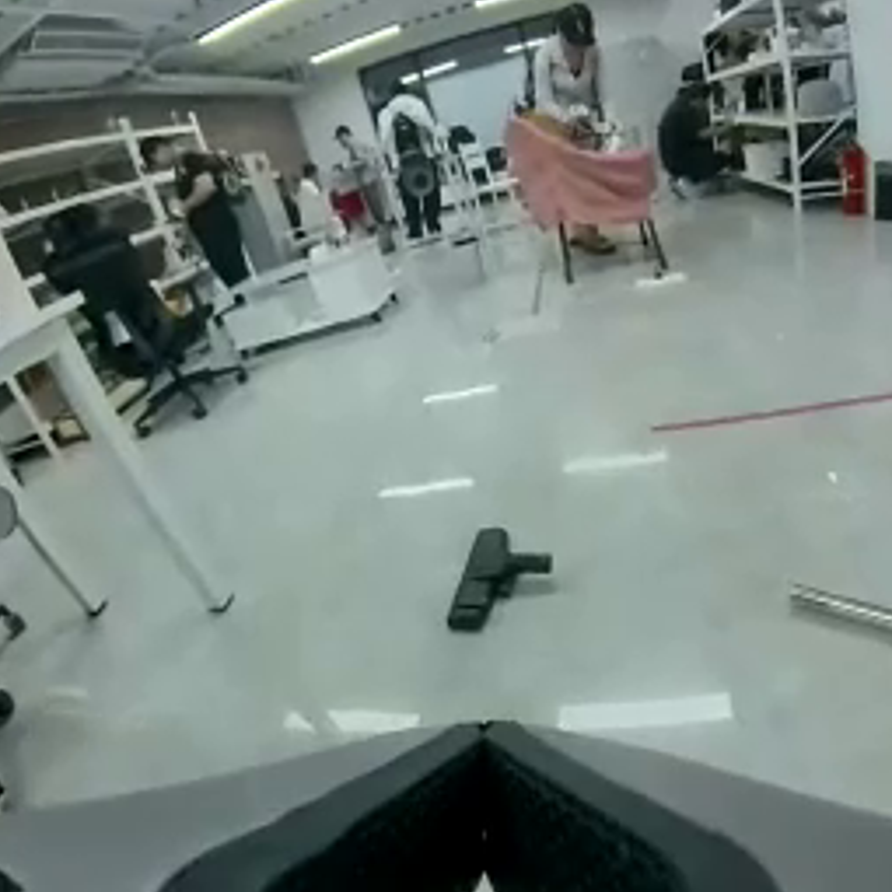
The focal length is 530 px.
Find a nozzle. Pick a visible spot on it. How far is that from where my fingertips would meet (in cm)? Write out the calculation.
Where the fingertips would meet: at (458, 712), depth ≈ 10.7 cm
Nozzle: at (498, 578), depth ≈ 100.0 cm
Ahead = object depth - fingertip depth = 100.0 - 10.7 = 89.3 cm
Right of the fingertips ≈ 2.2 cm
Down from the fingertips ≈ 16.7 cm
Total distance = √(ahead² + right² + down²) = √(89.3² + 2.2² + 16.7²) = 90.9 cm
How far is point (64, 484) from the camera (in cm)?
226.0
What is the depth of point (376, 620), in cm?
103.3
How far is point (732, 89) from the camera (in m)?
4.07
